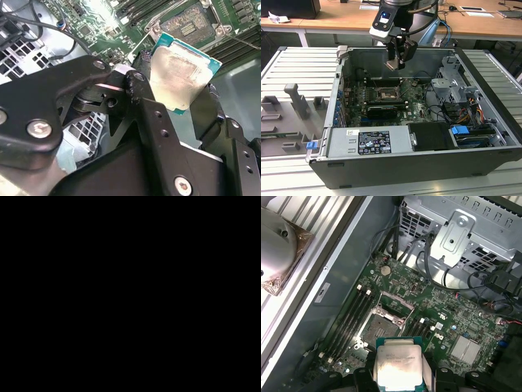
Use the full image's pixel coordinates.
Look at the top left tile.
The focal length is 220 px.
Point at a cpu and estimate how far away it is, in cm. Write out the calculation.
Pixel: (179, 74)
Endpoints: (151, 61), (202, 89)
Size in pixels = √((202 − 151)² + (89 − 61)²) = 58 px
Physical size ≈ 4.1 cm
Depth = focal length × physical size / size in pixels = 220 × 4.1 / 58 = 15.6 cm
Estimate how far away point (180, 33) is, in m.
0.298
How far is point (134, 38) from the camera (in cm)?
30.6
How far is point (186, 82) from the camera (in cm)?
14.8
